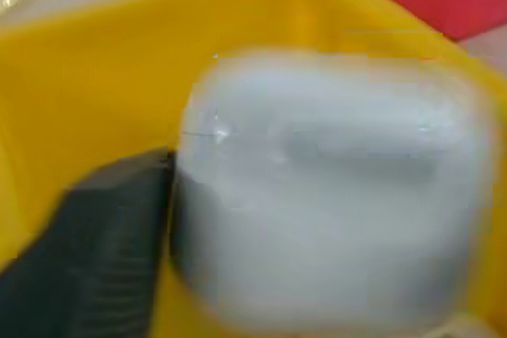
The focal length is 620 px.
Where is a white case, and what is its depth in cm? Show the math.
Pixel: (334, 188)
Endpoints: (175, 189), (482, 212)
Span in pixels = sqrt((482 - 175)^2 + (212 - 189)^2) = 308 px
Real span ≈ 4.6 cm
Distance from the camera = focal length * real span / span in pixels = 620 * 4.6 / 308 = 9.3 cm
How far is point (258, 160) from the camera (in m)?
0.089
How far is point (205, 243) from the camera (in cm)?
9.1
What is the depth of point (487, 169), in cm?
9.0
